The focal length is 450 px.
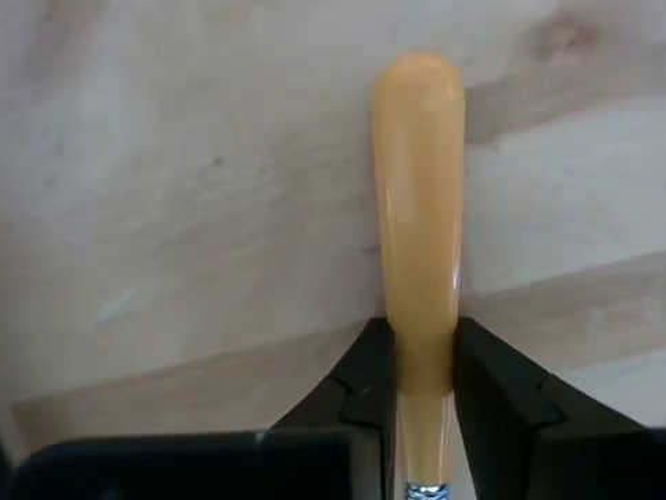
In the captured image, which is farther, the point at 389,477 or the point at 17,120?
the point at 17,120

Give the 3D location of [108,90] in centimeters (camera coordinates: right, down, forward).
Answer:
(-4.7, -3.3, 9.9)

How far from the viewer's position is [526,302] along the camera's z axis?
99 mm

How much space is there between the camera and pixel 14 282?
109mm

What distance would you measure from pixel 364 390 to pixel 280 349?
1.59 inches

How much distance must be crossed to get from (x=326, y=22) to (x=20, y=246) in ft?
0.274

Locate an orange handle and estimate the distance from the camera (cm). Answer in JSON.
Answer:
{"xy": [416, 182], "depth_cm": 8.8}

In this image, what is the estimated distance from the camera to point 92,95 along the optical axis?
0.100m

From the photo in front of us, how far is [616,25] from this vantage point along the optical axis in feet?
0.285

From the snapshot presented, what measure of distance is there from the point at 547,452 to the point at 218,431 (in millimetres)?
83

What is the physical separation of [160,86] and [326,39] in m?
0.036

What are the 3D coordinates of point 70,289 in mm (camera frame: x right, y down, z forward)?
(-60, 9, 108)

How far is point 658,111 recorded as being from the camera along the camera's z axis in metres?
0.089

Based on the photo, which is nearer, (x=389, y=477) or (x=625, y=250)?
(x=389, y=477)

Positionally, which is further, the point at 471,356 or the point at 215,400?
the point at 215,400

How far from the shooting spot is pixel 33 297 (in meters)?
0.109

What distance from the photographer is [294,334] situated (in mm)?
104

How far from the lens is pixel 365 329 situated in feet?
0.319
